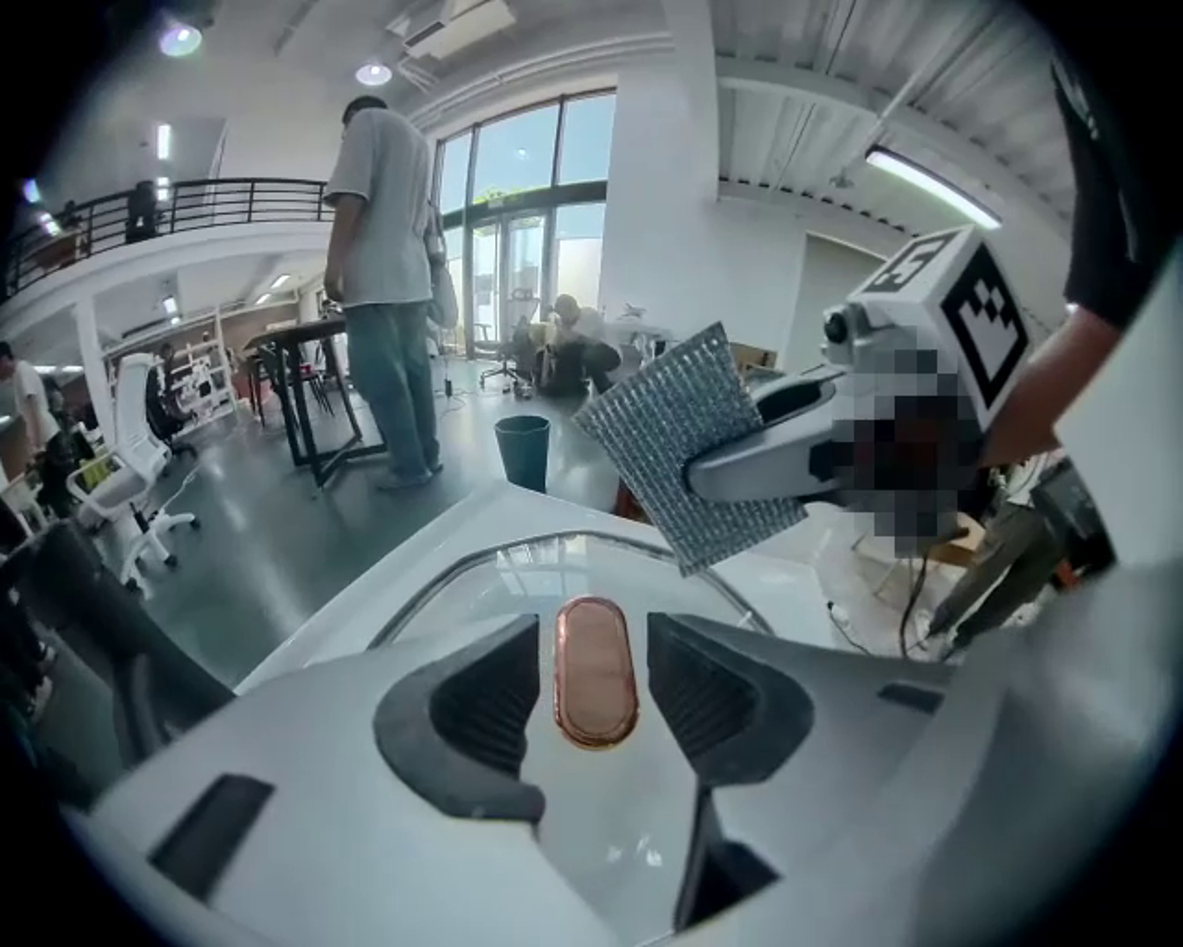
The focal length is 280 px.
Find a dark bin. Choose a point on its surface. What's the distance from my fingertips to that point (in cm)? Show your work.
Where the fingertips would meet: pixel (615, 600), depth ≈ 11.0 cm
Dark bin: pixel (524, 450), depth ≈ 110.7 cm
Ahead = object depth - fingertip depth = 110.7 - 11.0 = 99.7 cm
Right of the fingertips ≈ -30.2 cm
Down from the fingertips ≈ -14.5 cm
Distance = √(ahead² + right² + down²) = √(99.7² + (-30.2)² + (-14.5)²) = 105.2 cm
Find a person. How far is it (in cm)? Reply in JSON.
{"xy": [392, 280], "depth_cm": 75.2}
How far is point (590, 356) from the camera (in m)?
2.949
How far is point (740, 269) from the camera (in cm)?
281.4
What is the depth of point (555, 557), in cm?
26.3
